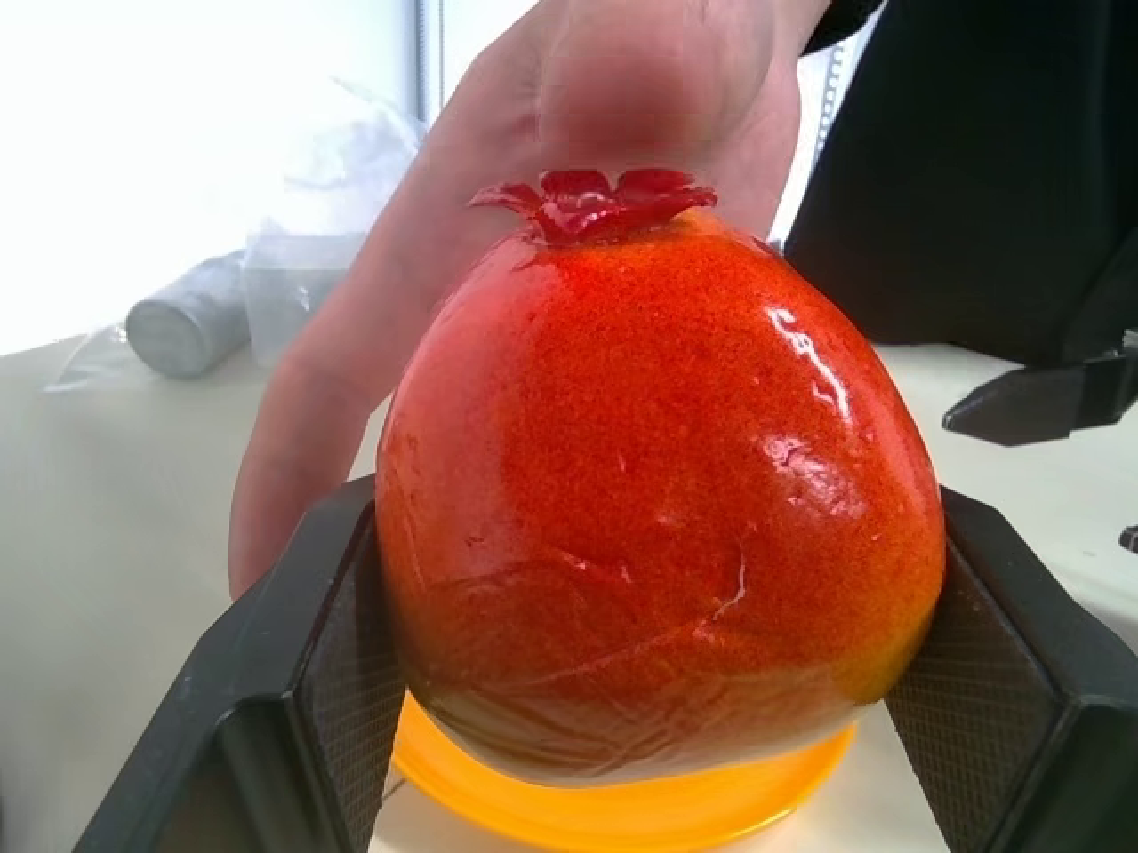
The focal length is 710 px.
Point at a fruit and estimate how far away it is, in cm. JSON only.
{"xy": [658, 500], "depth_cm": 6.4}
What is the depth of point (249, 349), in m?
0.481
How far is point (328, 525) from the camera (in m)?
0.077
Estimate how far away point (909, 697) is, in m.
0.079
